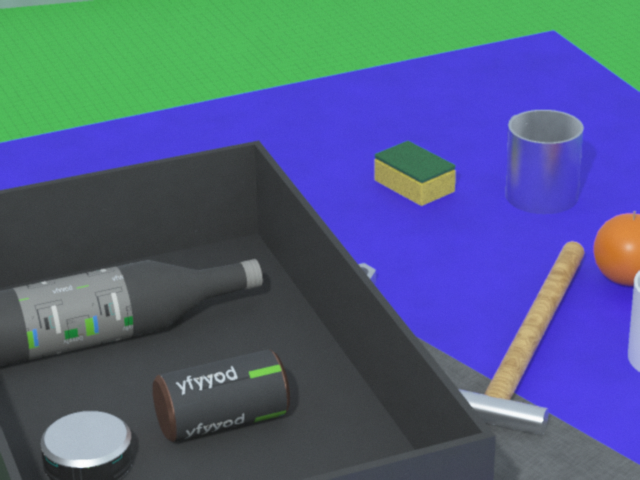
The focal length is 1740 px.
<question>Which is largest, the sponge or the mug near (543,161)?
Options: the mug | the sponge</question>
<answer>the mug</answer>
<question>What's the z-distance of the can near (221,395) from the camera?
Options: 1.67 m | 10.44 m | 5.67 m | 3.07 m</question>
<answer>1.67 m</answer>
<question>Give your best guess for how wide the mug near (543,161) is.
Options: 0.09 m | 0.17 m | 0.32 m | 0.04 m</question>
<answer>0.09 m</answer>
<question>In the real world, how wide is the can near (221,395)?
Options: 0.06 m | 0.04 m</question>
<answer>0.06 m</answer>
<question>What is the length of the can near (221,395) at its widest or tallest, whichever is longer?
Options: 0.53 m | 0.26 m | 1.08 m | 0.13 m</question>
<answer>0.13 m</answer>
